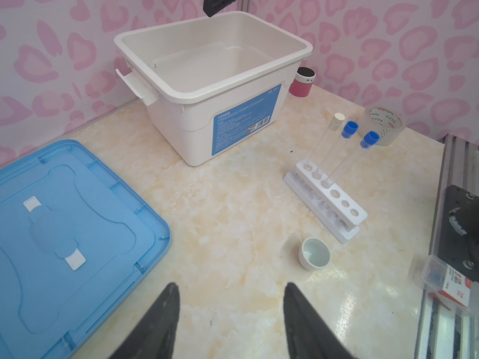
What is the distance that the fingertips are from the white holed rack @ 337,211?
Answer:
12.0 inches in a straight line.
How far apart sideways are the gripper tips and the blue lid @ 58,240, and in what direction?
Answer:
10.4 inches to the left to line up with the blue lid @ 58,240.
How far forward is the blue lid @ 58,240, measured from the fingertips along where the gripper points?
Answer:
Roughly 7.2 inches.
